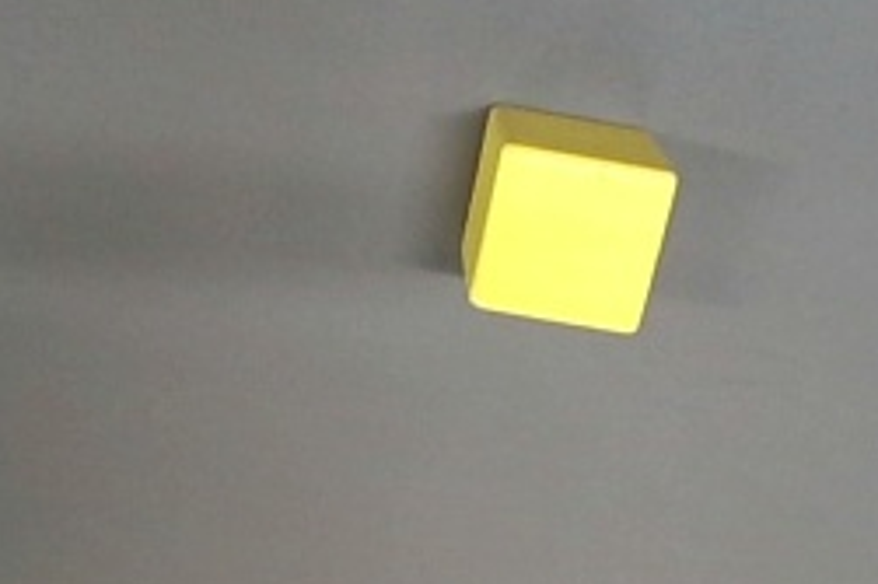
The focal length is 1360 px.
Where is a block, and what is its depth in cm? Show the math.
Position in the image: (571, 222)
Edges: (470, 202), (666, 239)
Apparent span = sqrt((666 - 470)^2 + (239 - 202)^2) = 199 px
Actual span ≈ 5.5 cm
Depth = focal length * actual span / apparent span = 1360 * 5.5 / 199 = 37.6 cm
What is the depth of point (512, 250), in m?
0.37
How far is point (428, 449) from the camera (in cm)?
45.0
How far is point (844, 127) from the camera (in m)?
0.41
